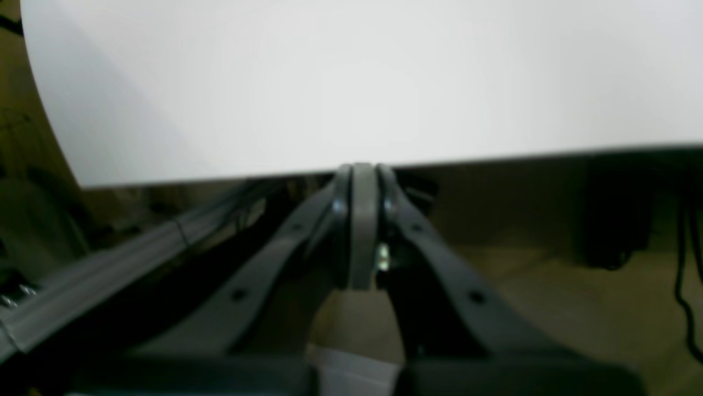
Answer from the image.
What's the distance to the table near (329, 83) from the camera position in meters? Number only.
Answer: 0.14
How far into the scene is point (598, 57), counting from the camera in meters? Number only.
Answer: 0.10
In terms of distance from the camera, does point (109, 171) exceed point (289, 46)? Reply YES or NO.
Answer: YES
